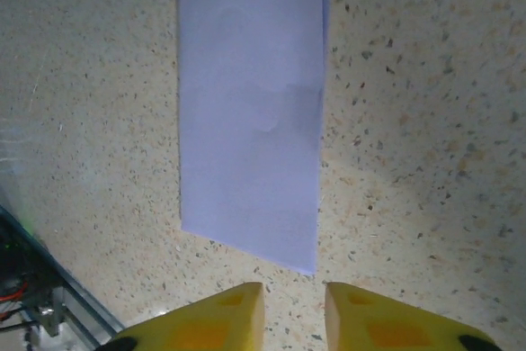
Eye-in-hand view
In gripper terms, how much left/right and up/down until the tool tip points at the paper at (253, 8), in centimeters? left by 2 / up by 7
Approach-axis distance from fingertips to the paper at (253, 8), please. (Unit: centimeters) 12
